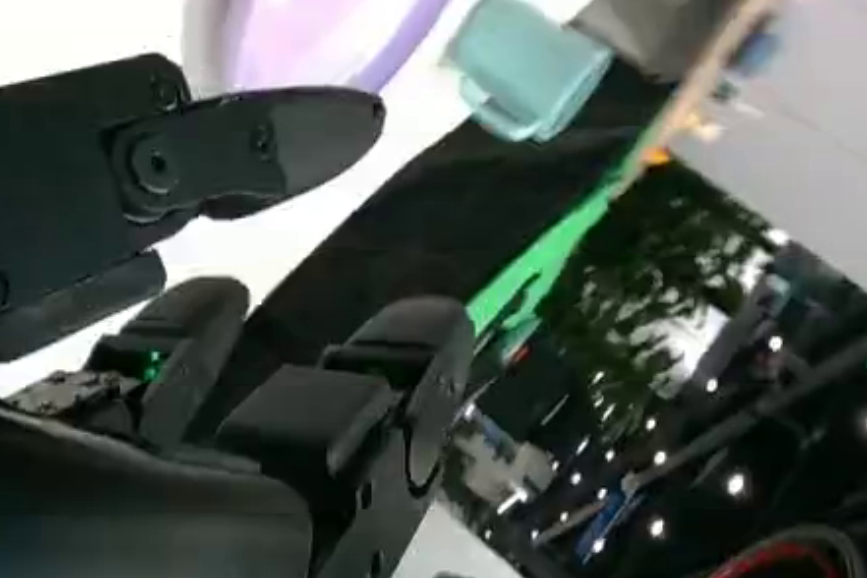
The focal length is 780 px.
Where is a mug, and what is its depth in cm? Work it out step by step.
Position in the image: (531, 69)
Endpoints: (487, 127), (550, 20)
Size in the image = √((550 - 487)² + (127 - 20)²) = 124 px
True size ≈ 8.8 cm
Depth = focal length · true size / size in the image = 780 · 8.8 / 124 = 55.4 cm
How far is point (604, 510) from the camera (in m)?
5.593
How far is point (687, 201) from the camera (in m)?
3.926
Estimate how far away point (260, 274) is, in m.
0.584
